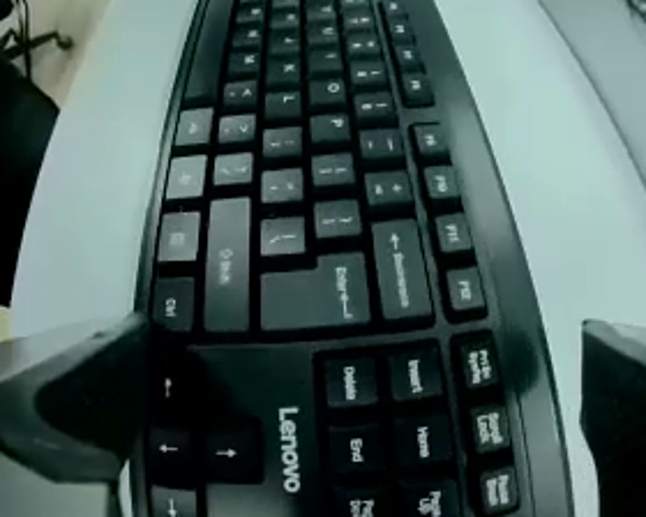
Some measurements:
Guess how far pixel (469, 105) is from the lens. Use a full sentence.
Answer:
The image puts pixel (469, 105) at a depth of 5.1 in.
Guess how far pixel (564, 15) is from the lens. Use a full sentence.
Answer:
The image puts pixel (564, 15) at a depth of 6.4 in.
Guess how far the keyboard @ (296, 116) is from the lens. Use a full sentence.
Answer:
The image puts the keyboard @ (296, 116) at a depth of 5.3 in.
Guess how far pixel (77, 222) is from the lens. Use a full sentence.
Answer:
The image puts pixel (77, 222) at a depth of 5.9 in.
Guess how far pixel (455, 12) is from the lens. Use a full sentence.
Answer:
The image puts pixel (455, 12) at a depth of 6.8 in.
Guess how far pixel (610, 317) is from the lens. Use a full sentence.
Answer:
The image puts pixel (610, 317) at a depth of 4.9 in.
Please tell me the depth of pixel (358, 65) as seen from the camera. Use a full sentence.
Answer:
In camera coordinates, pixel (358, 65) has a depth of 5.4 in.
